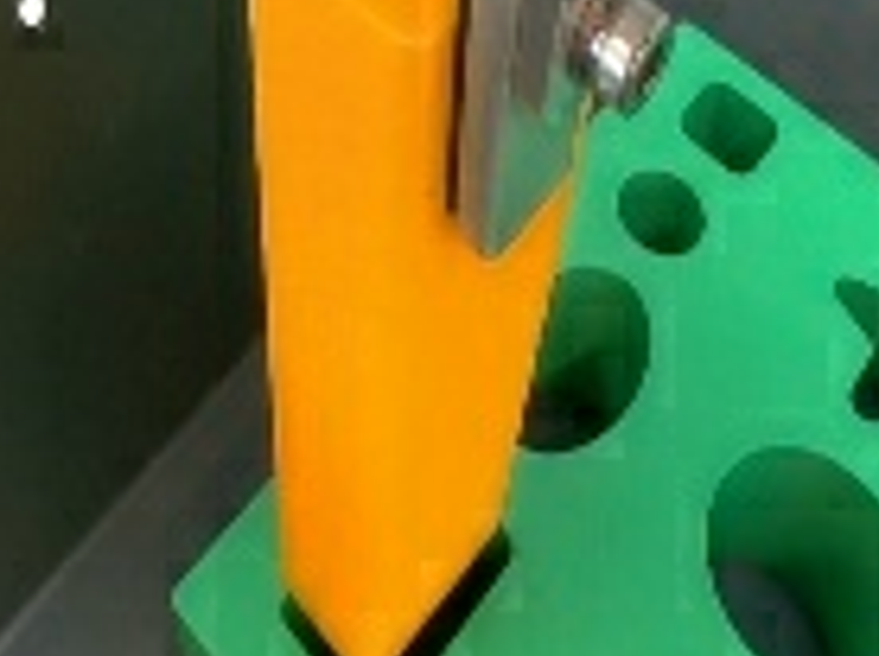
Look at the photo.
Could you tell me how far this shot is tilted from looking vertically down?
37 degrees.
